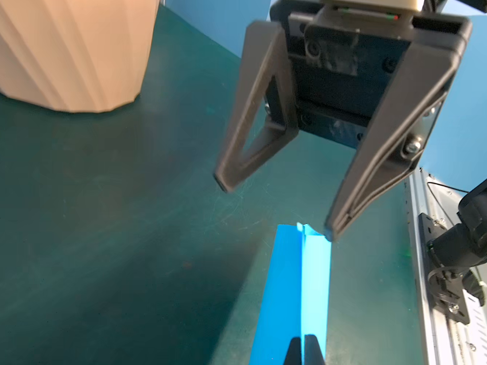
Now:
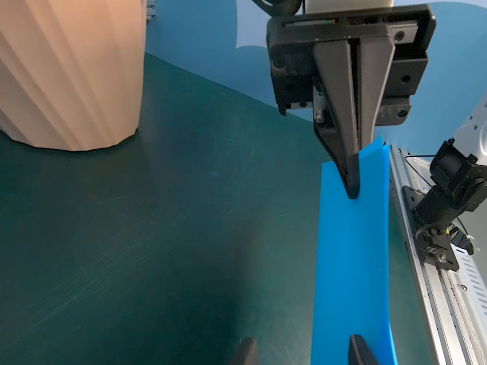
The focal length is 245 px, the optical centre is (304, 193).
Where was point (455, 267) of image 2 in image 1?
[465, 320]
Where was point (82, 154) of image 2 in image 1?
[66, 116]
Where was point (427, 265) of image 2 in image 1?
[435, 313]
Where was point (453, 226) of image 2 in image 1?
[468, 270]
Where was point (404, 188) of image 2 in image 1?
[421, 215]
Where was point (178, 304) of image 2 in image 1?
[147, 329]
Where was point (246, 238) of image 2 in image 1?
[242, 252]
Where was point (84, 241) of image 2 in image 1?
[46, 229]
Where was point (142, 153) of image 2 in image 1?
[138, 127]
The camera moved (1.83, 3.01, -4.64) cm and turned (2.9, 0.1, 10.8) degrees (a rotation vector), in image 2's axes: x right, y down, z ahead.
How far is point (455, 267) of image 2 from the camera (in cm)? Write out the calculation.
Match in image 1: (465, 320)
Lens distortion: small, but non-square pixels can throw off triangulation
Depth by eye ≈ 38.0 cm
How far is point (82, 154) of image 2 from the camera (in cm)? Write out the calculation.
Match in image 1: (66, 116)
Lens distortion: small
Corrected for the turn = (66, 116) rotated by (-2.9, -0.1, -10.8) degrees = (59, 175)
Shift in x = 59 - 82 = -23 px
Pixels from centre = 59 - 304 = -245 px
Depth = (focal length × move right - pixels from centre × move ahead) / shift = (245 × 1.83 - (-245) × (-4.64)) / (-23) = (448.35 - 1136.8) / (-23) = -688.45 / (-23) = 29.9 cm
